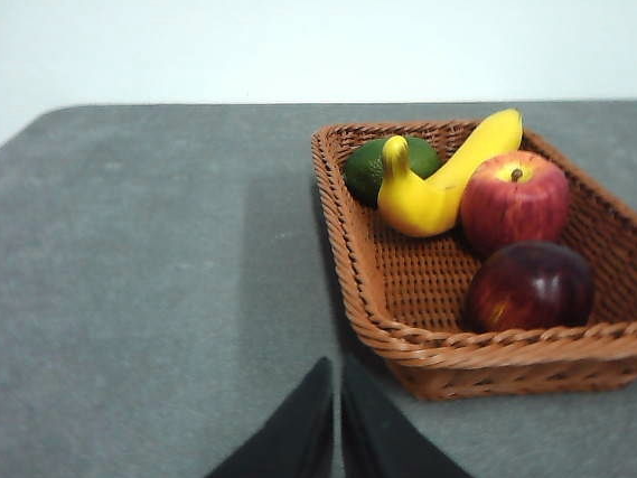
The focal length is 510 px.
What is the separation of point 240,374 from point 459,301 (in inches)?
5.68

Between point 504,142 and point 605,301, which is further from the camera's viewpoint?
point 504,142

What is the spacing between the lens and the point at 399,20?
0.672 meters

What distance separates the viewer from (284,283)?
0.352m

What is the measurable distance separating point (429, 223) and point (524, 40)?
483 millimetres

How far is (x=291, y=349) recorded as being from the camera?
0.973 feet

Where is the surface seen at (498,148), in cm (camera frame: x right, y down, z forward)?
(14.2, -7.1, 39.7)

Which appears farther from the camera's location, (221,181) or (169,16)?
(169,16)

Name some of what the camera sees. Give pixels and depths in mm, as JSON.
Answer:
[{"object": "red apple", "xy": [515, 200], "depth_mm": 316}, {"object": "wicker basket", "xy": [362, 283], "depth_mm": 251}, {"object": "green fruit", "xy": [369, 169], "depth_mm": 405}, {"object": "plum", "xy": [531, 286], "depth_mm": 249}, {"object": "yellow banana", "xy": [447, 181], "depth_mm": 374}]

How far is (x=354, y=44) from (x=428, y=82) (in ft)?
0.390

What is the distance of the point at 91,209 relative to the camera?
0.441m

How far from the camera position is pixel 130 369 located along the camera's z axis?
28.3 cm

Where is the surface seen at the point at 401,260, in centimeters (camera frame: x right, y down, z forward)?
(5.9, 1.5, 35.9)

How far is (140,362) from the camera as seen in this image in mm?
288

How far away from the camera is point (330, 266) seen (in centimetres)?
37.0

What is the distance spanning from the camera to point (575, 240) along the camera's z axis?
1.128 ft

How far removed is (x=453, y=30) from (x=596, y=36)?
0.206m

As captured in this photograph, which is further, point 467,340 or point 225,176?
point 225,176
